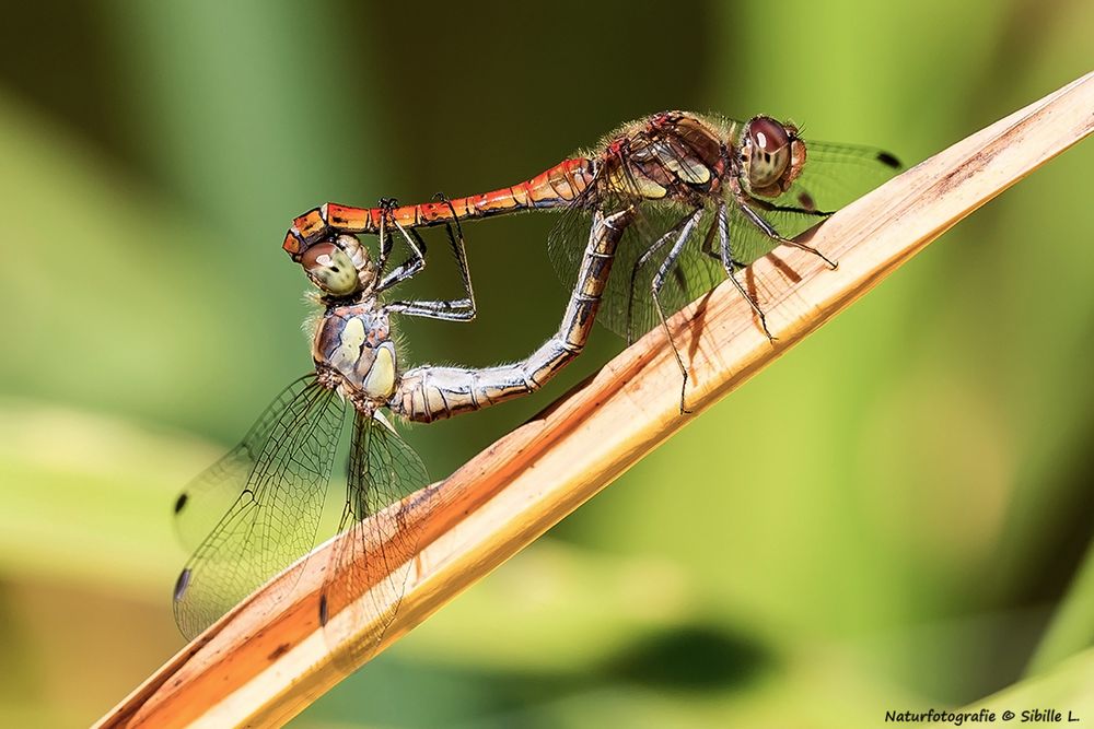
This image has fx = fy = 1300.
[request] What's the depth of the mating dragonfly pair at (606, 221) in this frame? Answer in cm. Answer in JSON.
[reply] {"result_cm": 9.4}
[request] Is the dragonfly at (673, 203) more distant from the camera than 6 centimeters? Answer in JSON.
[reply] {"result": true}
[request] Checking: how far is point (873, 376) from my camera right now? Answer in cm. Answer in JSON.
[reply] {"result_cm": 9.9}
[request] Which is the more distant of point (708, 160) and point (70, 67)? Answer in JSON.
[reply] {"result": "point (70, 67)"}
[request] how far away is point (152, 333) from the camera in this shot
Answer in cm. Answer in JSON.
[reply] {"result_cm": 12.2}
[request] How much distance lies between the dragonfly at (673, 203) and the mating dragonfly pair at (606, 221), point to point? Answer in cm. Answer in JSON.
[reply] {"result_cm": 0.5}
